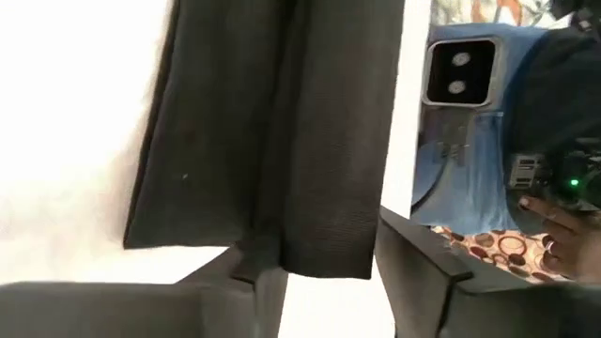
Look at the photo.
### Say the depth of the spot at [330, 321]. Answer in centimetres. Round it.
I'd say 18cm.

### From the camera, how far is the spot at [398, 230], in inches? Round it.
It's 3in away.

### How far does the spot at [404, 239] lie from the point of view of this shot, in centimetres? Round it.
Looks like 8cm.

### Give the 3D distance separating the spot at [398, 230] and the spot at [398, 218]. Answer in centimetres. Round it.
The distance is about 1cm.

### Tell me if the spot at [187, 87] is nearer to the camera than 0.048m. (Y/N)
N

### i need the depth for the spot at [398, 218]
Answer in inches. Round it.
Roughly 4in.

